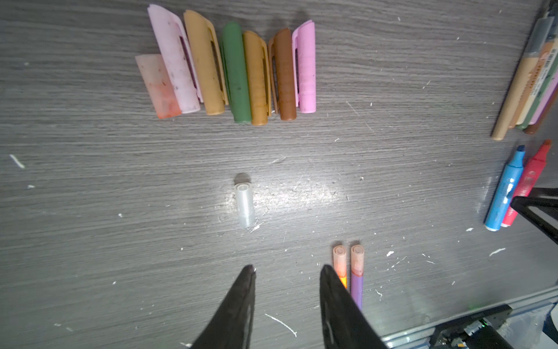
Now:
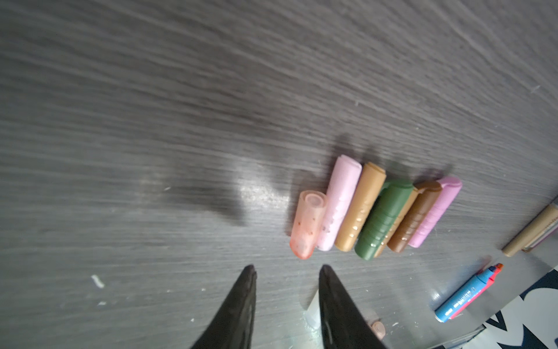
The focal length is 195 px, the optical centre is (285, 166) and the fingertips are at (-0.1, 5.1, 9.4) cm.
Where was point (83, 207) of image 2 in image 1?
out of view
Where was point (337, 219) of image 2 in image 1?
[178, 73]
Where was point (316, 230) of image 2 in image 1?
[155, 85]
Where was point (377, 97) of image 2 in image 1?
out of view
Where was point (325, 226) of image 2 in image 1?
[165, 80]
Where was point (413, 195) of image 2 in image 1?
[259, 43]
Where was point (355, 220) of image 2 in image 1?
[201, 73]
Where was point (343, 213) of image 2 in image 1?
[183, 66]
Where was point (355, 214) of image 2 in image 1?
[197, 67]
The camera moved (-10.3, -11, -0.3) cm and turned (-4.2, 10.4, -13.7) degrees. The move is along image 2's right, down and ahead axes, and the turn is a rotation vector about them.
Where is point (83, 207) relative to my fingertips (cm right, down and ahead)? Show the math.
Same point in image 1: out of view, so can't triangulate
Depth by eye ≈ 7.8 cm
Right of the camera = (x - centre x) · depth / focal length = (83 - 285) · 7.8 / 195 = -8.1 cm
Down from the camera = (y - centre y) · depth / focal length = (207 - 166) · 7.8 / 195 = 1.6 cm
From the fingertips = (right, down, depth) - fingertips = (-8.1, 1.6, 7.8) - (-0.1, 5.1, 9.4) = (-8.0, -3.5, -1.6) cm
Between the fingers? no
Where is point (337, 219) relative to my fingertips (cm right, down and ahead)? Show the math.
Same point in image 1: (178, 73)
Lens distortion: small
Without the rotation = (178, 73) rotated by (4.2, -10.4, 13.7) degrees = (153, 10)
Disparity in y = 10 - 219 = -209 px
Pixels from centre = 10 - 166 = -156 px
Depth = (focal length · move down - pixels from centre · move ahead) / disparity = (195 · (-11) - (-156) · (-0.3)) / (-209) = (-2145 - 46.8) / (-209) = -2191.8 / (-209) = 10.5 cm
Right of the camera ≈ 2.8 cm
Down from the camera ≈ 2.7 cm
From the fingertips = (right, down, depth) - fingertips = (2.8, 2.7, 10.5) - (-0.1, 5.1, 9.4) = (2.9, -2.4, 1.1) cm
Between the fingers? no
